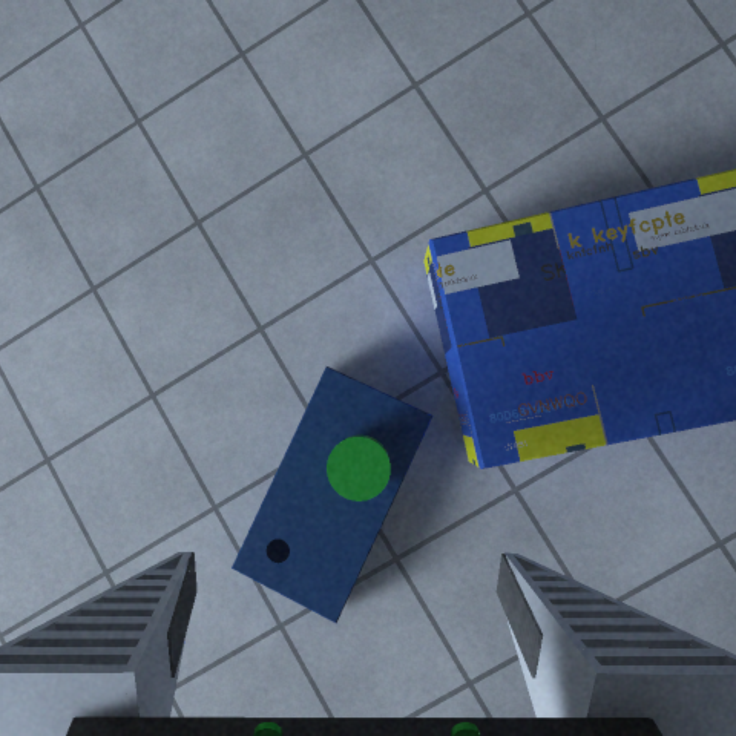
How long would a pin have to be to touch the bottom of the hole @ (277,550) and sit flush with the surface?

0.5 cm

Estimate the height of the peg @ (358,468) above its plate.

1.5 cm

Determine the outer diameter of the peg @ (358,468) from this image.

2.0 cm

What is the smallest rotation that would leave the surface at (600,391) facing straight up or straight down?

0°

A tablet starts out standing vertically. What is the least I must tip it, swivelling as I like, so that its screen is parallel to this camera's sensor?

86°

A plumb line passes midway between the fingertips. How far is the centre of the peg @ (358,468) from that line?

2.4 cm

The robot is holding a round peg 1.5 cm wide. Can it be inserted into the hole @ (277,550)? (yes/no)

no

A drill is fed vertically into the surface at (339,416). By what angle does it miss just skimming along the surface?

90°

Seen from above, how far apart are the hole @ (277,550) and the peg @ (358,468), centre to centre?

4.2 cm

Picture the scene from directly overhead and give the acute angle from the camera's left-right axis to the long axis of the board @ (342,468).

65°

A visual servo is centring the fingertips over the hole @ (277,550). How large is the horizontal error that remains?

2.8 cm

